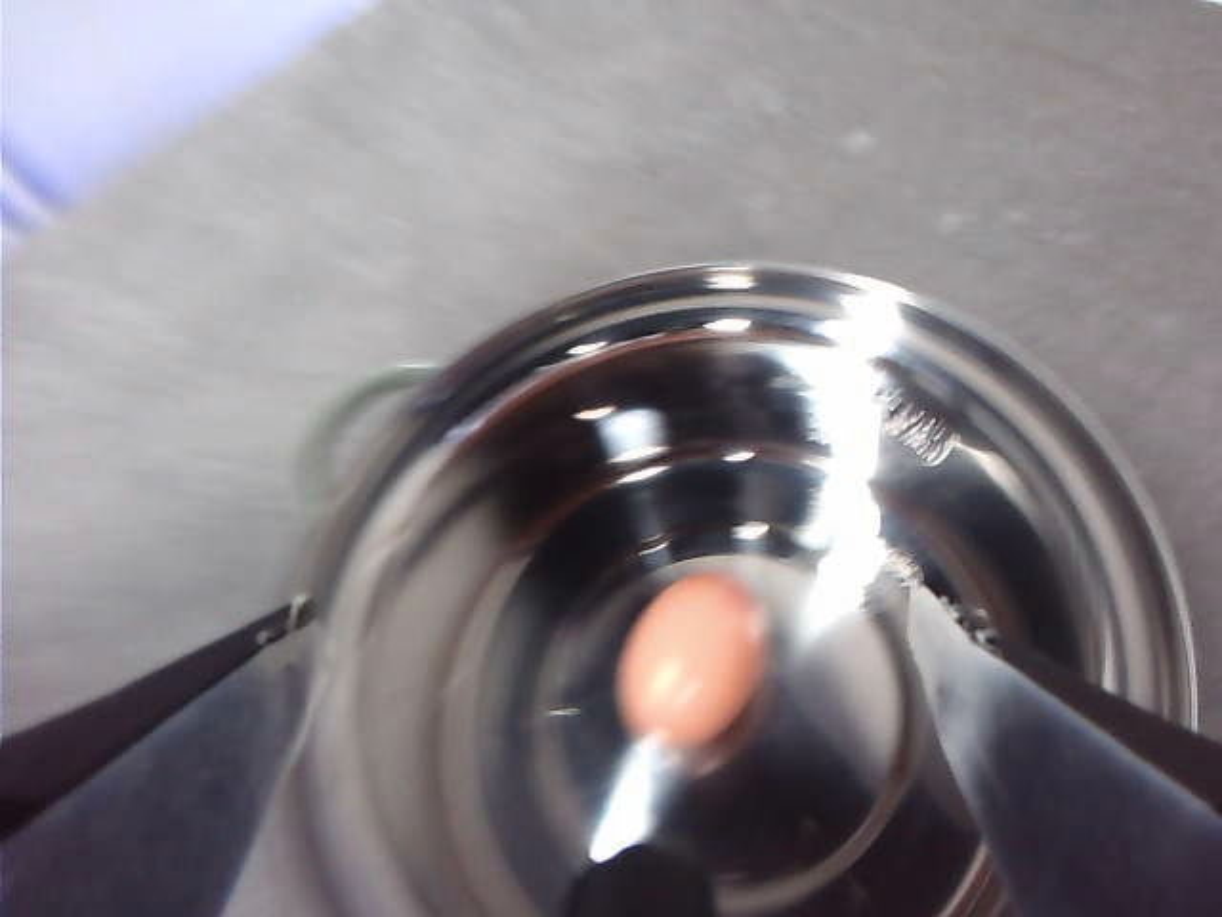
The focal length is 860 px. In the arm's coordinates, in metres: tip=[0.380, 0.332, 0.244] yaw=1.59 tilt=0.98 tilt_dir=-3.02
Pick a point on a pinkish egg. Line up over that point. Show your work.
Pinkish egg: at (694, 661)
Going straight down, the gripper lands at: (697, 857)
Gap right in the picture ≈ 0.005 m
Gap up in the picture ≈ 0.046 m
Picture right, in the arm's axes = (cos(yaw), sin(yaw)) = (cos(1.59), sin(1.59)) = (-0.019, 1.000)
Picture up, in the arm's axes = (-sin(yaw), cos(yaw)) = (-1.000, -0.019)
Move = gap right × picture right + gap up × picture up = 0.005 × (-0.019, 1.000) + 0.046 × (-1.000, -0.019) = (-0.046, 0.004) m
New position = tip + move = (0.380, 0.332) + (-0.046, 0.004) = (0.334, 0.336) m
Length of the move = √((-0.046)² + 0.004²) = 0.046 m
Lined up before moving (within 0.02 m)? 0.046 ≥ 0.02, so no
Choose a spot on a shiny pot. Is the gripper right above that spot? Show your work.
Shiny pot: at (1072, 440)
Going straight down, the gripper lands at: (697, 857)
Gap right in the picture ≈ 0.109 m
Gap up in the picture ≈ 0.080 m
Picture right, in the arm's axes = (cos(yaw), sin(yaw)) = (cos(1.59), sin(1.59)) = (-0.019, 1.000)
Picture up, in the arm's axes = (-sin(yaw), cos(yaw)) = (-1.000, -0.019)
Move = gap right × picture right + gap up × picture up = 0.109 × (-0.019, 1.000) + 0.080 × (-1.000, -0.019) = (-0.082, 0.107) m
New position = tip + move = (0.380, 0.332) + (-0.082, 0.107) = (0.298, 0.439) m
Length of the move = √((-0.082)² + 0.107²) = 0.135 m
Lined up (within 0.02 m)? 0.135 ≥ 0.02, so no
